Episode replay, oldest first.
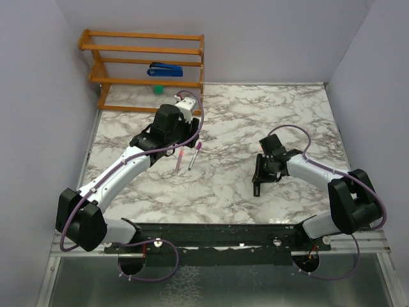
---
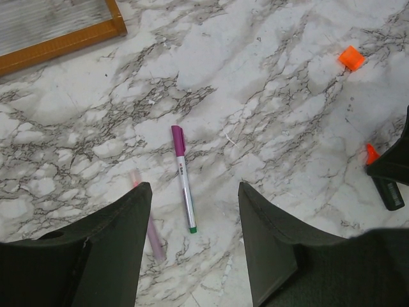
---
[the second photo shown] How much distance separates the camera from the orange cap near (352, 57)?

36.7 cm

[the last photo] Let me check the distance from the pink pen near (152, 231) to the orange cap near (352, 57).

37.5 cm

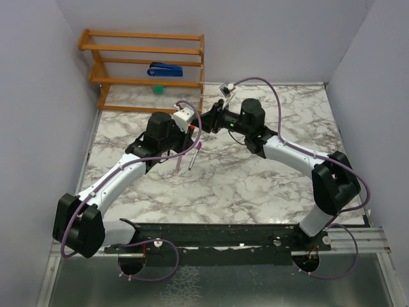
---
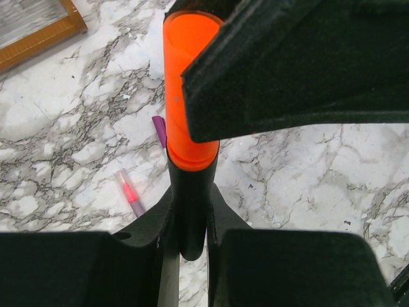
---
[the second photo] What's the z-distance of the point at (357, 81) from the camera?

37.9 cm

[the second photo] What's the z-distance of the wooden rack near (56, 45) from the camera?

31.3 cm

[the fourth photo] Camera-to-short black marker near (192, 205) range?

9.6 cm

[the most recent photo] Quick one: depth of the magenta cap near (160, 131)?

30.5 cm

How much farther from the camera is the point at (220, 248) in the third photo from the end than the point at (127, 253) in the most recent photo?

28.3 cm

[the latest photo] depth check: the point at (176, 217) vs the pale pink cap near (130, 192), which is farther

the pale pink cap near (130, 192)

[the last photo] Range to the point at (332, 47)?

4.4 cm

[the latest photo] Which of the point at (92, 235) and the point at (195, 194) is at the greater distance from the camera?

the point at (195, 194)

